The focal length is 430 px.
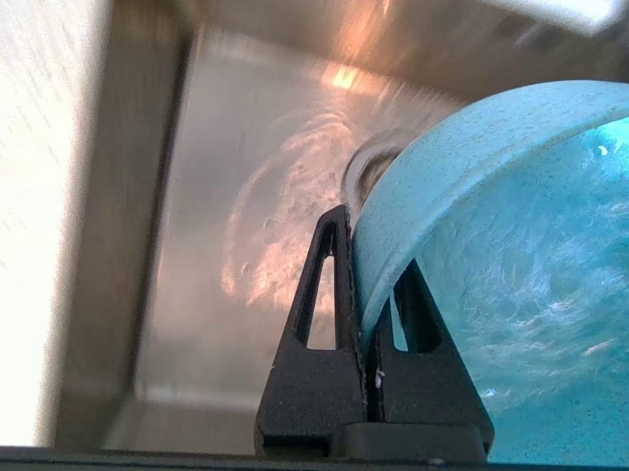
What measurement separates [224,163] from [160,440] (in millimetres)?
270

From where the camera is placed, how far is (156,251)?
0.425m

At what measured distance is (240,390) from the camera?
1.513 feet

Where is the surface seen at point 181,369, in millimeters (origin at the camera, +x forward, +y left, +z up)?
(448, 140, -142)

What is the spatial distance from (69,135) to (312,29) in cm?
24.8

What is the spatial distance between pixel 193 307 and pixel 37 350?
23.0 centimetres

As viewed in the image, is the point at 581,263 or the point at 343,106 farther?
the point at 343,106

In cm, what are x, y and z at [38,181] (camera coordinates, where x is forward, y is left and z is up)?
(20.3, 13.2, 2.6)

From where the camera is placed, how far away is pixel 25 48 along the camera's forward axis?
19.6 centimetres

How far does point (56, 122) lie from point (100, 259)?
0.092m

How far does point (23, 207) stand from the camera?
0.203 m

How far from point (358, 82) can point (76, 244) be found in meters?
0.320

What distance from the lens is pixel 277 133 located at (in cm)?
43.3

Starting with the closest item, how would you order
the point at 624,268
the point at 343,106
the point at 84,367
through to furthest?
the point at 624,268 → the point at 84,367 → the point at 343,106

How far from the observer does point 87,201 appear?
220mm

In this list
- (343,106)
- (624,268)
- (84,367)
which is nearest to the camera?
(624,268)

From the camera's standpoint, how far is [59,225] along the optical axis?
0.682 ft

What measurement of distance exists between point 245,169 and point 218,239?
7.6 cm

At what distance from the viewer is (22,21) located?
0.194 meters

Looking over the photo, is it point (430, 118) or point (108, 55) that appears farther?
point (430, 118)

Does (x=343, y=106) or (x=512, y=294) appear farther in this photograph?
(x=343, y=106)

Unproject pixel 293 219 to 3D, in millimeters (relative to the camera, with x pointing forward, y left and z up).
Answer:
(449, 23, 17)

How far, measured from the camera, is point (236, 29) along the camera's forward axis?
0.400 metres
